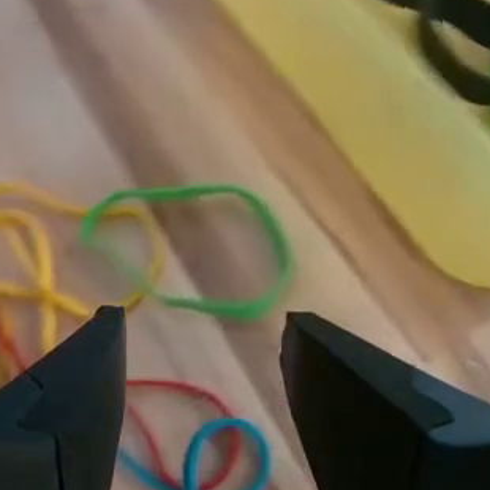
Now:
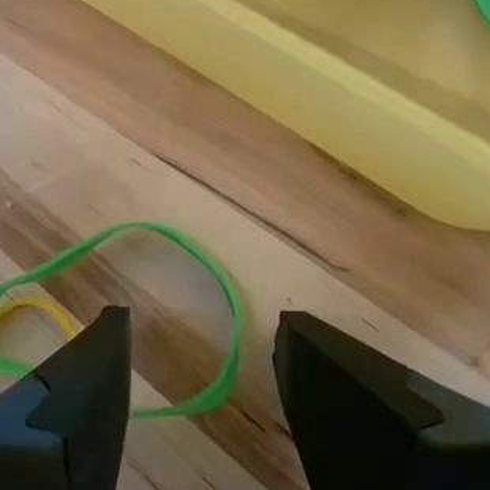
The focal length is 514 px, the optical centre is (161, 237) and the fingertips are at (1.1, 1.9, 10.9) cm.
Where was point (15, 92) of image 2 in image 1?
[180, 80]
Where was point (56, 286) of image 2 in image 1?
[158, 211]
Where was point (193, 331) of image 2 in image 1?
[244, 271]
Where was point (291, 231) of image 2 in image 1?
[338, 239]
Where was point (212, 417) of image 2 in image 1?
[236, 328]
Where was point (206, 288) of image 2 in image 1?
[265, 250]
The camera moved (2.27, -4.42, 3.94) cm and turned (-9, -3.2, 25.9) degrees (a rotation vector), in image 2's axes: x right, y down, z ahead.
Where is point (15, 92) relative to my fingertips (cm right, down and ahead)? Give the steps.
Match in image 1: (180, 80)
Lens distortion: small
With the camera's turn undone = (180, 80) rotated by (9, 3.2, -25.9) degrees = (116, -9)
Shift in x = 116 - 15 = 101 px
Pixels from centre = 116 - 161 = -45 px
Depth = (focal length * move right - pixels from centre * move ahead) / shift = (514 * 2.27 - (-45) * 3.94) / 101 = (1166.78 - (-177.3)) / 101 = 1344.08 / 101 = 13.3 cm
Right of the camera = (x - centre x) * depth / focal length = (15 - 161) * 13.3 / 514 = -3.8 cm
Down from the camera = (y - centre y) * depth / focal length = (92 - 237) * 13.3 / 514 = -3.8 cm
Offset = (right, down, depth) - fingertips = (-3.8, -3.8, 13.3) - (1.1, 1.9, 10.9) = (-4.9, -5.7, 2.4) cm
Is that point where the fingertips would close? no
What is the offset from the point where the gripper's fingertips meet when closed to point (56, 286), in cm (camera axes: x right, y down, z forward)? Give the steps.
Match in image 1: (158, 211)
Lens distortion: small
With the camera's turn undone = (158, 211) rotated by (9, 3.2, -25.9) degrees = (157, 129)
Shift in y = 129 - 286 = -157 px
Pixels from centre = 129 - 237 = -108 px
Depth = (focal length * move down - pixels from centre * move ahead) / shift = (514 * (-4.42) - (-108) * 3.94) / (-157) = (-2271.88 - (-425.52)) / (-157) = -1846.36 / (-157) = 11.8 cm
Right of the camera = (x - centre x) * depth / focal length = (56 - 161) * 11.8 / 514 = -2.4 cm
Down from the camera = (y - centre y) * depth / focal length = (286 - 237) * 11.8 / 514 = 1.1 cm
Offset = (right, down, depth) - fingertips = (-2.4, 1.1, 11.8) - (1.1, 1.9, 10.9) = (-3.5, -0.8, 0.9) cm
Is that point where the fingertips would close? maybe
